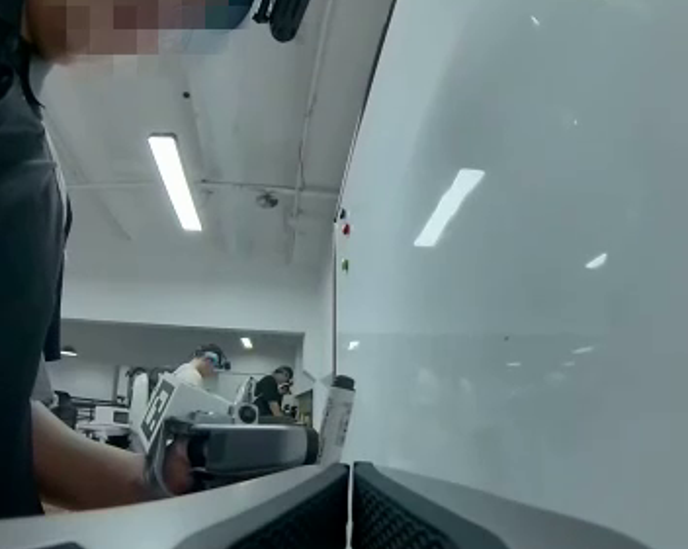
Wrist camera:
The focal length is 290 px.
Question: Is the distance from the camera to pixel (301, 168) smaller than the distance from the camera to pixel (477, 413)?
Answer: no

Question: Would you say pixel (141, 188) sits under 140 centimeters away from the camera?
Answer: no

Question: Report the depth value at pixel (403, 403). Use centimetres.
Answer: 27.1 centimeters

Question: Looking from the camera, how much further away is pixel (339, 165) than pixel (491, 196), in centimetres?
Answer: 231.3 centimeters

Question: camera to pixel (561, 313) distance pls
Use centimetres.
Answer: 10.1 centimeters

